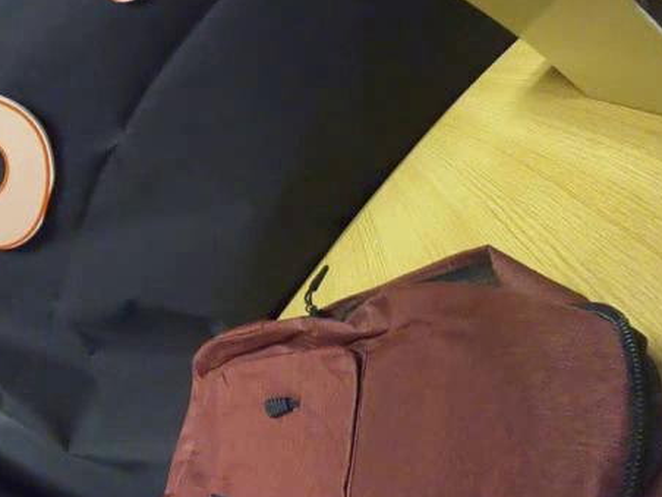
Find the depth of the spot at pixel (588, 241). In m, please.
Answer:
0.245 meters
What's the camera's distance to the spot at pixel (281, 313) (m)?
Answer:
0.709 meters
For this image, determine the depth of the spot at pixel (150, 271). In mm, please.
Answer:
626 millimeters
